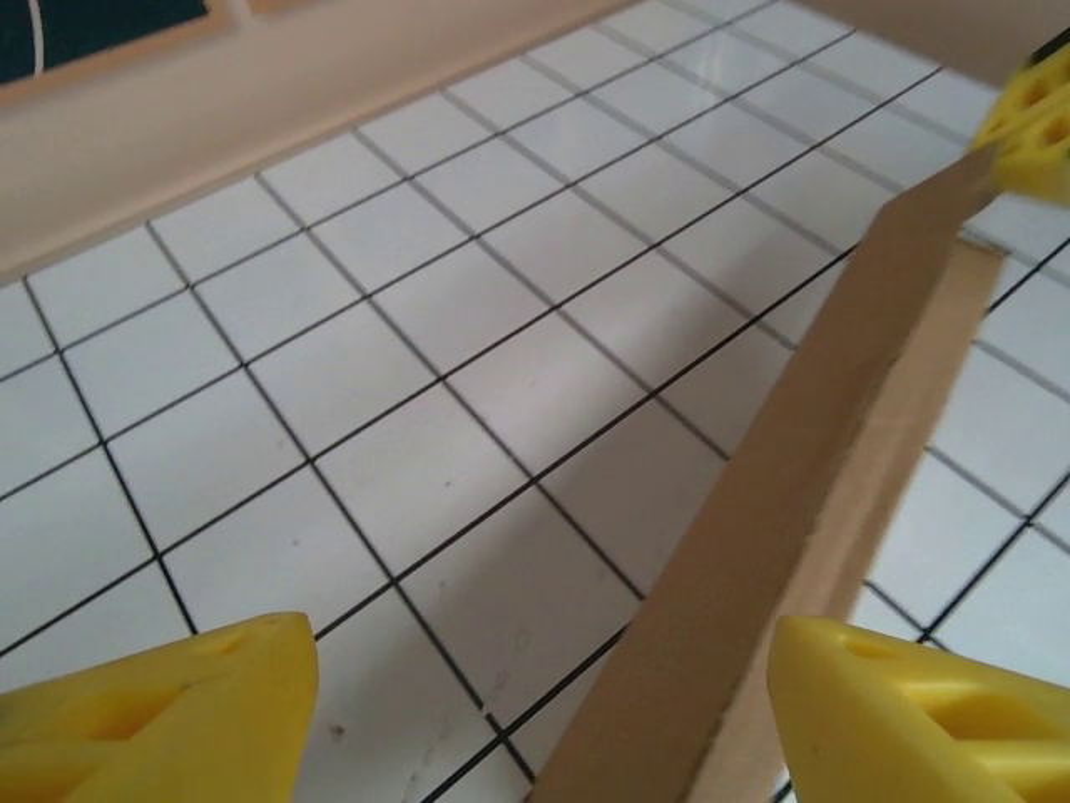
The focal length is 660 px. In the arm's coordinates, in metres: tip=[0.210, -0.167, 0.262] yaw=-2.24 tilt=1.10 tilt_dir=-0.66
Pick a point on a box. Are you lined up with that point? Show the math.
Box: pixel (803, 485)
Where the gripper would land if lowered vertically: (548, 781)
Gap right in the picture ~ 0.086 m
Gap up in the picture ~ 0.081 m
Picture right, in the arm's axes = (cos(yaw), sin(yaw)) = (cos(-2.24), sin(-2.24)) = (-0.620, -0.784)
Picture up, in the arm's axes = (-sin(yaw), cos(yaw)) = (0.784, -0.620)
Move = gap right * picture right + gap up * picture up = 0.086 * (-0.620, -0.784) + 0.081 * (0.784, -0.620) = (0.010, -0.118) m
New position = tip + move = (0.210, -0.167) + (0.010, -0.118) = (0.220, -0.285) m
Distance to move = sqrt(0.010**2 + (-0.118)**2) = 0.118 m
Lined up (within 0.02 m)? 0.118 >= 0.02, so no
